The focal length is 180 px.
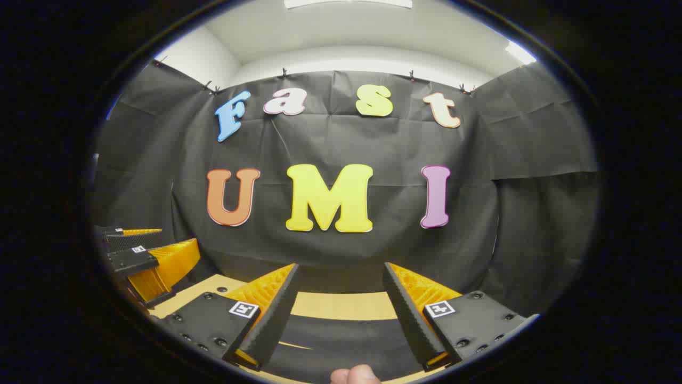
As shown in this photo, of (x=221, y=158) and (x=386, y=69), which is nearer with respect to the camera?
(x=221, y=158)

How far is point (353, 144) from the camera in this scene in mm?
801

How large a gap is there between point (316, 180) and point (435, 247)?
0.654 meters

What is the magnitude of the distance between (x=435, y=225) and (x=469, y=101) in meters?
1.278

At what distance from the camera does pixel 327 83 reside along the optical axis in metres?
0.863

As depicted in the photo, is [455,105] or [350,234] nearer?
[350,234]

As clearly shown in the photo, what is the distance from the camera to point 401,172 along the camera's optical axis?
2.549 ft

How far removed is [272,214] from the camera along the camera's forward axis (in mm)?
700

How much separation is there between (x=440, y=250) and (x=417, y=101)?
105.3 cm

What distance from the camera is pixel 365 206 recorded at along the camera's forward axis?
71.4 centimetres

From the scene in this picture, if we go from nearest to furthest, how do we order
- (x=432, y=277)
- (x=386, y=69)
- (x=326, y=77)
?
(x=432, y=277) < (x=326, y=77) < (x=386, y=69)

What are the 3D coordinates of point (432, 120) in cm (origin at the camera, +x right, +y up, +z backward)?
(57.6, 55.0, -90.3)

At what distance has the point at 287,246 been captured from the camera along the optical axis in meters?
0.679

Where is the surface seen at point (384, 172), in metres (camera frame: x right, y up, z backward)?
(0.193, 0.123, -0.771)

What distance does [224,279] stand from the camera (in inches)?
24.65

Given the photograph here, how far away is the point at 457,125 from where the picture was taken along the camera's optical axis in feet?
2.957

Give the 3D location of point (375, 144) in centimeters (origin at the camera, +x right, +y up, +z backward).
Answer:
(16.0, 28.6, -80.8)

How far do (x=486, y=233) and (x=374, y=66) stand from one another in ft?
5.175

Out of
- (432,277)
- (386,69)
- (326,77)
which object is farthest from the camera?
(386,69)

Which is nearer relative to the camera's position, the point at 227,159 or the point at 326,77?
the point at 227,159

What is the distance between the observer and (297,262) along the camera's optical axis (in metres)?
0.674

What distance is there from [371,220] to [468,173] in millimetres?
660

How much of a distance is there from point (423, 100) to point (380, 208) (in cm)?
94.7
